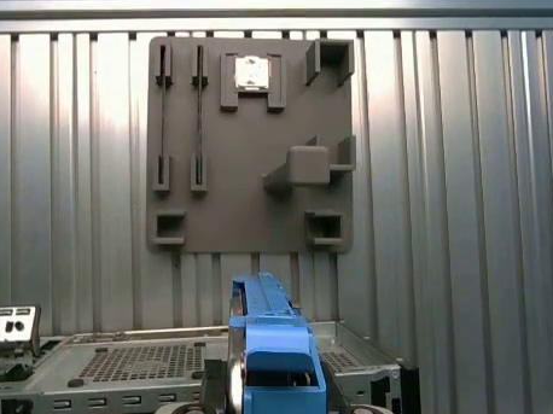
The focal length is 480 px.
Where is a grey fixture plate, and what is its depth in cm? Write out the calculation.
Pixel: (252, 144)
Edge pixels: (250, 252), (253, 39)
Apparent size = √((253 - 250)² + (252 - 39)²) = 213 px
True size ≈ 21.7 cm
Distance from the camera = focal length × true size / apparent size = 480 × 21.7 / 213 = 48.9 cm
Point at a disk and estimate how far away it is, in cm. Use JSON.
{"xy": [275, 380], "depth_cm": 11.5}
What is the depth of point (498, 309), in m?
0.491
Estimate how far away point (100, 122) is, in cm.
48.4
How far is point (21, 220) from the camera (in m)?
0.473
